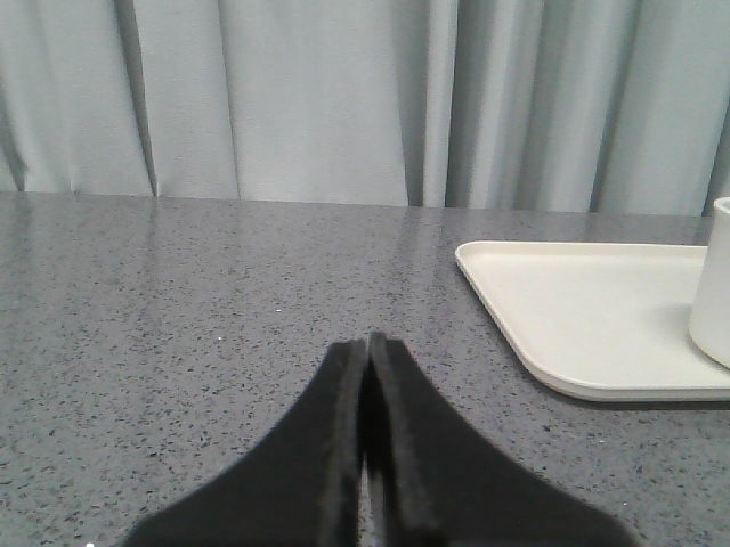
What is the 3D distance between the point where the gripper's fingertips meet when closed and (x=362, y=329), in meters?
0.228

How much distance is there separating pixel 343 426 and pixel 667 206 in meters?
0.672

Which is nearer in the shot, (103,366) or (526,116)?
(103,366)

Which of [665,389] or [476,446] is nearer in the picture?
[476,446]

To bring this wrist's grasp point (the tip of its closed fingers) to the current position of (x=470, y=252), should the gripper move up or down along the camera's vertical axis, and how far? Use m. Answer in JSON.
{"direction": "up", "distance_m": 0.032}

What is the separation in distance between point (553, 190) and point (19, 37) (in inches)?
22.22

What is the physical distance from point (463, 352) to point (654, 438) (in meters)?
0.102

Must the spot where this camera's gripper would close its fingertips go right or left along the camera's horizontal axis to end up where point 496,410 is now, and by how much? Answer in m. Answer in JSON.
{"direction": "right", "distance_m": 0.064}

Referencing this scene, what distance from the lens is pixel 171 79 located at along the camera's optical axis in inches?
21.80

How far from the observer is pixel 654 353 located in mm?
334

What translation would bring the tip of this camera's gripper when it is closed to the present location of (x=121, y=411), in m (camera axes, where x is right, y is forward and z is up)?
(-0.111, 0.141, -0.040)

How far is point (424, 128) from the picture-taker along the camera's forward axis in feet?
1.988

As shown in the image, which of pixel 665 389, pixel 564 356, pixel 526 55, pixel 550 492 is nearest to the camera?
pixel 550 492

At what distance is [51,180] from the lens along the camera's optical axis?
588mm

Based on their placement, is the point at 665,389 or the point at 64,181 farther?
the point at 64,181

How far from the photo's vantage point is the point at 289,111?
1.893ft

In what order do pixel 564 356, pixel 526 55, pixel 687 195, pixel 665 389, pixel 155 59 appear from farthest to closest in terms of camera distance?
pixel 687 195
pixel 526 55
pixel 155 59
pixel 564 356
pixel 665 389

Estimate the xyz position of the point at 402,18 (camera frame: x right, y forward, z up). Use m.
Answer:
(0.035, 0.559, 0.229)

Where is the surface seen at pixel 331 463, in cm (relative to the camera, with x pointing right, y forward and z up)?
(-0.4, 6.8, -2.6)

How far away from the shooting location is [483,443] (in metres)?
0.074

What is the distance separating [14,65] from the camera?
0.541 meters

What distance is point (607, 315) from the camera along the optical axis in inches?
15.03

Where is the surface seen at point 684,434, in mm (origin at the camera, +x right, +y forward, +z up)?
(149, 266, -86)

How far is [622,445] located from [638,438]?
0.012 m

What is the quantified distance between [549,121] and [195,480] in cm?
53.4

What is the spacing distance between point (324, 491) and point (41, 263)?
0.421 metres

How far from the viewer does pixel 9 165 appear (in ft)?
1.910
